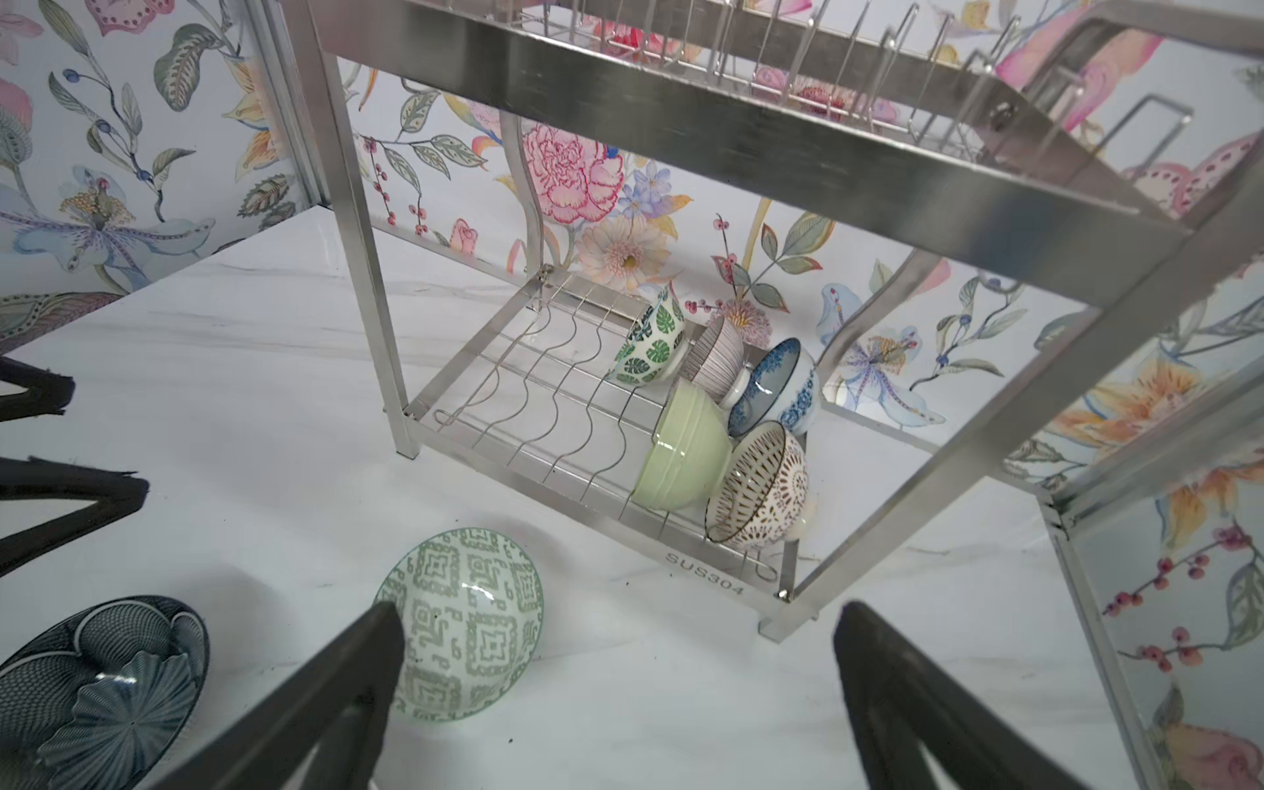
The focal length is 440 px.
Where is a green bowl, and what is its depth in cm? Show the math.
Position in the image: (691, 451)
Opposite edges: (668, 510), (708, 398)
Span in pixels = sqrt((708 - 668)**2 + (510 - 398)**2) = 119 px
Real span ~ 9.3 cm
Depth = focal length * real span / span in pixels = 440 * 9.3 / 119 = 34.4 cm
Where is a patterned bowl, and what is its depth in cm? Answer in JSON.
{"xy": [463, 588], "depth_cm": 37.8}
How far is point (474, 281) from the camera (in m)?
0.658
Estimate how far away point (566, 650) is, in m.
0.358
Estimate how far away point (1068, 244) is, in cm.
15.5
